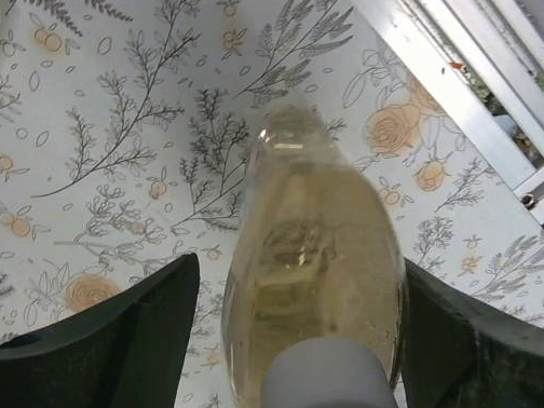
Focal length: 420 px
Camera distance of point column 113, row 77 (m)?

0.232 meters

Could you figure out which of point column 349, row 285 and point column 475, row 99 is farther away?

point column 475, row 99

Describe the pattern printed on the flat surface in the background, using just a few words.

Orange flowers and dark leafy sprigs

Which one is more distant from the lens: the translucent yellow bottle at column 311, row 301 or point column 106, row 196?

point column 106, row 196

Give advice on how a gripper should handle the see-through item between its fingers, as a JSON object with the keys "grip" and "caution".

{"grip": "Hold it by the sides with gentle, even pressure", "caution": "Avoid squeezing hard, as it may deform or leak"}

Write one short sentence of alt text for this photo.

A gripper with dark fingers is close to a translucent container with a pale cap above a floral-patterned surface.

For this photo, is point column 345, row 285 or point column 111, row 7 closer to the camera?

point column 345, row 285

